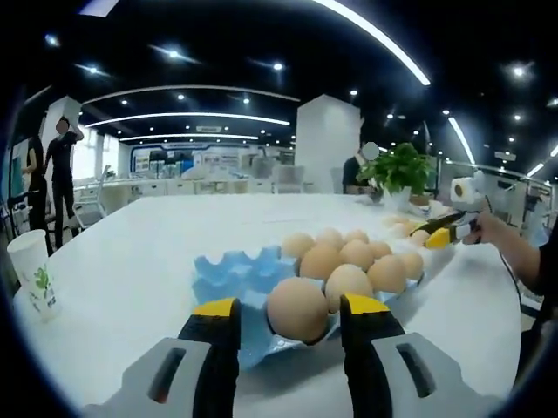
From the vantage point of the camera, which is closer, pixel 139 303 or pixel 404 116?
pixel 139 303

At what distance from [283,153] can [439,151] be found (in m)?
4.67

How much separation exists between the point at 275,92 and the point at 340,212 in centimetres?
395.3

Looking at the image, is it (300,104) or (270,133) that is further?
(270,133)

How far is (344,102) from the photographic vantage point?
3267mm

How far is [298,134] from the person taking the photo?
397.6 cm

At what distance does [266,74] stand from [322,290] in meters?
3.95

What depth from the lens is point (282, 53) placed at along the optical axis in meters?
2.27

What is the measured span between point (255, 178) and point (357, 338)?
11.308 feet

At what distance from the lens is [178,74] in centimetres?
241.6

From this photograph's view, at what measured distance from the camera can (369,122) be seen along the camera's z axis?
383.7cm

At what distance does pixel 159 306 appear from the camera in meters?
0.14

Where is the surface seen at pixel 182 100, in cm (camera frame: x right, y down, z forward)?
(-256.3, -275.5, 341.4)

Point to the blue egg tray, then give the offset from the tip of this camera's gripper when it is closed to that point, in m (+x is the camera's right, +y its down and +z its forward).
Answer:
(229, 281), offset (-0.048, 0.012, 0.028)

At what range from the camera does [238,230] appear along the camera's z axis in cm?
40.4

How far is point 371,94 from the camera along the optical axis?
9.839 feet

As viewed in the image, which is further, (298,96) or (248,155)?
(248,155)

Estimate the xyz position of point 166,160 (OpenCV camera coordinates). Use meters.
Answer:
(-3.619, -1.548, 4.548)
